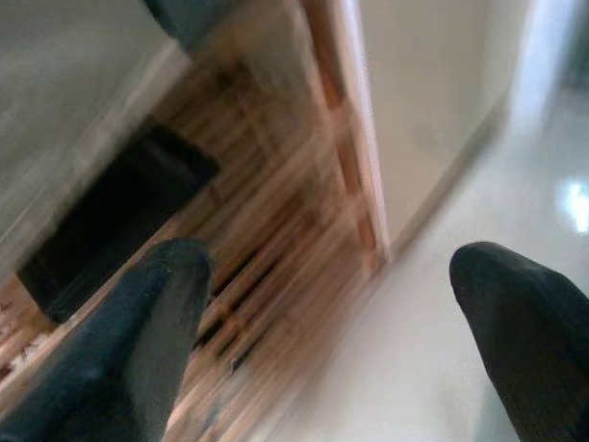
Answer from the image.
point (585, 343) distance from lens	6 centimeters
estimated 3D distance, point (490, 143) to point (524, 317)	102 centimeters
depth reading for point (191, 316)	9 centimeters
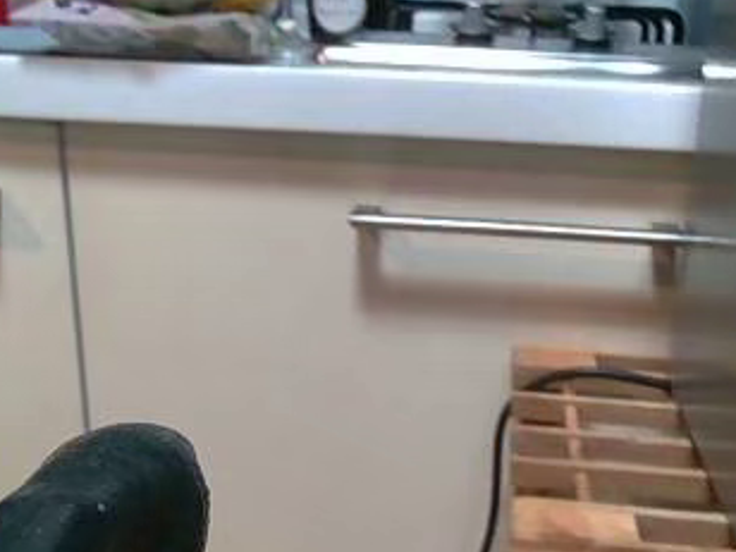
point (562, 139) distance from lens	57 centimeters
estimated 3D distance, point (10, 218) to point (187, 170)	12 centimeters
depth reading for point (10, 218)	64 centimeters
